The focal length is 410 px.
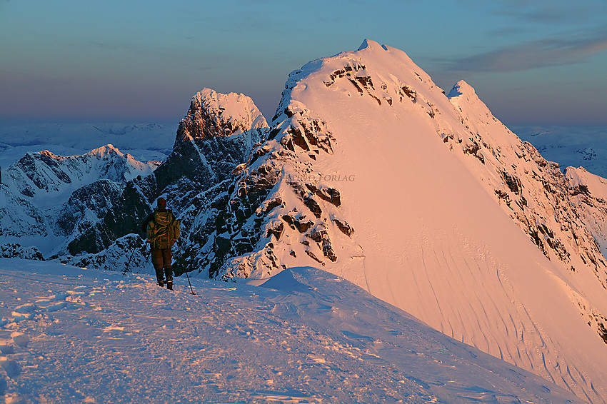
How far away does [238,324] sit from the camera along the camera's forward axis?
382 inches

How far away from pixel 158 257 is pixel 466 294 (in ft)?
197

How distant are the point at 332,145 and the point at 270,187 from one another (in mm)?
16011

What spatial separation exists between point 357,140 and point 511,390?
231ft

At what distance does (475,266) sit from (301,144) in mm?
35679

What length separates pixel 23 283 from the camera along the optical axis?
11062mm

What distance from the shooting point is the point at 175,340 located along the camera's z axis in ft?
26.4

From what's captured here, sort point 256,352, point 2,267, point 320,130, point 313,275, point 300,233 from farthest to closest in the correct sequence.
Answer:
point 320,130
point 300,233
point 313,275
point 2,267
point 256,352

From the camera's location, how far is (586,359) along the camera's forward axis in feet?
216

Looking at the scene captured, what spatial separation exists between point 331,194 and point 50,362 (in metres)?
57.1

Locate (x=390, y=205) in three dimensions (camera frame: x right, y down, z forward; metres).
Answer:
(14.83, 0.54, 69.75)

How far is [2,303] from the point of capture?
8930mm

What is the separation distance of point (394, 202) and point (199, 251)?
33908 mm

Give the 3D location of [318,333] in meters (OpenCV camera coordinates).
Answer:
(0.37, 3.21, 10.04)

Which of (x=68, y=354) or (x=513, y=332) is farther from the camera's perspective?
(x=513, y=332)

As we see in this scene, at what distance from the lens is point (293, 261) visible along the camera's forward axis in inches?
2055

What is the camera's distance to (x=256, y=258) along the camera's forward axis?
50.2 m

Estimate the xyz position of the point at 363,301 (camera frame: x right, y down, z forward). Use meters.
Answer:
(2.04, 3.37, 13.94)

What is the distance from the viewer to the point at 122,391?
5.91 metres

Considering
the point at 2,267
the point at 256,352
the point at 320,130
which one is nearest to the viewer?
the point at 256,352

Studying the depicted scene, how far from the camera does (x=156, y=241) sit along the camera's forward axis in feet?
42.0

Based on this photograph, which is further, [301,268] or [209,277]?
[209,277]
